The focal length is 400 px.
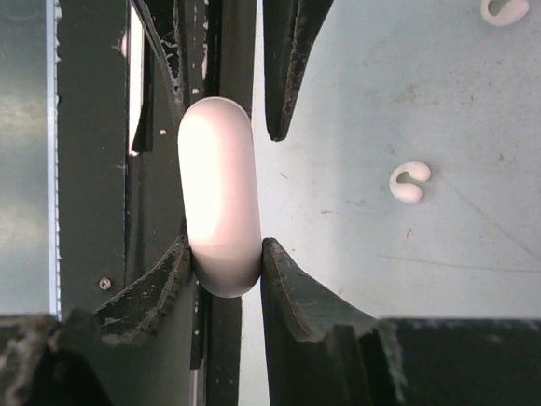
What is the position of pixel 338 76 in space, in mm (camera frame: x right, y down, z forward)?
(46, -87, 280)

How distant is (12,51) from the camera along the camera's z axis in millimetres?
295

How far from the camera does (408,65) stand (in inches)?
10.84

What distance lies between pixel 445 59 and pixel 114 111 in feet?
0.771

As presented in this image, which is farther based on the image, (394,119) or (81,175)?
(81,175)

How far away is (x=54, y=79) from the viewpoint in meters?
0.295

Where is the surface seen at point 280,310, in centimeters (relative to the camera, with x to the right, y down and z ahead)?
(0.2, 2.2, 8.4)

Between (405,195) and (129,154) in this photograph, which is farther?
(129,154)

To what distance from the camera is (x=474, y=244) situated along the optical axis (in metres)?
0.286

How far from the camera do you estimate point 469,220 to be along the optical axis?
0.934ft

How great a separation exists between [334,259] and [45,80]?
26.1 centimetres

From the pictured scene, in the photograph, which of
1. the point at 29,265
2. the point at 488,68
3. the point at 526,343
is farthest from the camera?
the point at 29,265

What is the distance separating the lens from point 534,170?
0.908 ft

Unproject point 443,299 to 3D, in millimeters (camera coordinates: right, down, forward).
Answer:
(119, 67, 293)

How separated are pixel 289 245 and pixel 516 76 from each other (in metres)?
0.184

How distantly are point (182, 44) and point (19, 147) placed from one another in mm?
253

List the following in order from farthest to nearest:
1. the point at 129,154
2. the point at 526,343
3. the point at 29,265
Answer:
the point at 29,265 → the point at 129,154 → the point at 526,343

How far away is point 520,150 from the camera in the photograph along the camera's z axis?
0.276 m

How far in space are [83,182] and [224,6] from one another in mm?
170

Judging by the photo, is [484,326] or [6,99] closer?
[484,326]

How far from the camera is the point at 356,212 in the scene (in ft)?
0.954

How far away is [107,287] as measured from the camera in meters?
0.308

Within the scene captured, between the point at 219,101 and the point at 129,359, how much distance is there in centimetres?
9.4
